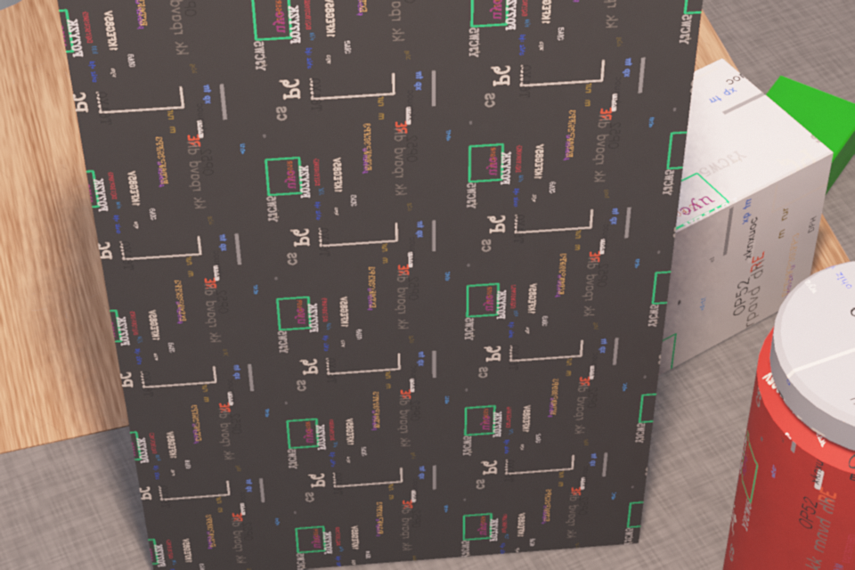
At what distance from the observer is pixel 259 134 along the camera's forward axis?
62.0 centimetres

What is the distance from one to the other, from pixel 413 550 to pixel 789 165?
0.21 metres

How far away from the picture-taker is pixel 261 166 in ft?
2.07

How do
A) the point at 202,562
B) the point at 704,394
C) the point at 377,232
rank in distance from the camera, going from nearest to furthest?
1. the point at 377,232
2. the point at 202,562
3. the point at 704,394

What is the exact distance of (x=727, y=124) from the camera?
82.5 centimetres

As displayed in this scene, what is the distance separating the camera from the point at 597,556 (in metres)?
0.79

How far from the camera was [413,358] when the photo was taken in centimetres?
70.0

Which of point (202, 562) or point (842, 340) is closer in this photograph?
point (842, 340)

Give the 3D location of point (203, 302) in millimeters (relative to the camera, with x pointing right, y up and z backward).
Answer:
(-72, -6, -671)

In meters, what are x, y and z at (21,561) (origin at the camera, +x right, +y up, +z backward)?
(-0.153, -0.104, -0.786)

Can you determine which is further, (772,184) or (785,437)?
(772,184)

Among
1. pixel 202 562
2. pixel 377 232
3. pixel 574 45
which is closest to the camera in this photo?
pixel 574 45

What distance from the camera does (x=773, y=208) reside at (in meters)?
0.82

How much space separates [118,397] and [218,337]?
0.17 metres

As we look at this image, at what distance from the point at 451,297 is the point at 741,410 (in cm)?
20.0

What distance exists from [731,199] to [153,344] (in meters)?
0.24

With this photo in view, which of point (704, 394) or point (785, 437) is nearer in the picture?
point (785, 437)

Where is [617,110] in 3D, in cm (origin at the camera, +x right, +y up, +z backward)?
(5.7, 5.2, -62.7)

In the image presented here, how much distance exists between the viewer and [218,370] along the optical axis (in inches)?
27.40

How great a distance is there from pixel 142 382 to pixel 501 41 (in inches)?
7.15

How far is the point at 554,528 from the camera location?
778mm

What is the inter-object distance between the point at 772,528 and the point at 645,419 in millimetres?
66

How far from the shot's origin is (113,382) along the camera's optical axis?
84.5cm
